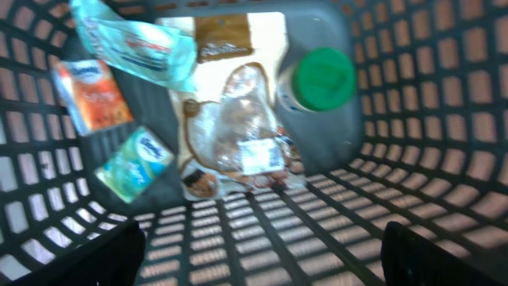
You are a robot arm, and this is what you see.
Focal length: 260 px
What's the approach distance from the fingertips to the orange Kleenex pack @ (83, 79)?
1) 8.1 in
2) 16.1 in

1

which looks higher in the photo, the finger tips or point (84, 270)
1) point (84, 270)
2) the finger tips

2

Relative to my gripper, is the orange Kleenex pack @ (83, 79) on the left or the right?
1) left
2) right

1

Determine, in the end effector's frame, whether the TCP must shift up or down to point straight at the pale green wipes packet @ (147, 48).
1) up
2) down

1

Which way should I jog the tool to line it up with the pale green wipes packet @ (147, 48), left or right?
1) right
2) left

2

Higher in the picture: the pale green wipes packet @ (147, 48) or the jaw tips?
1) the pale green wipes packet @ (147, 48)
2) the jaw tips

1

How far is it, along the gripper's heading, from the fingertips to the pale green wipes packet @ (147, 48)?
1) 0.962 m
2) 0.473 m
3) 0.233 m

3

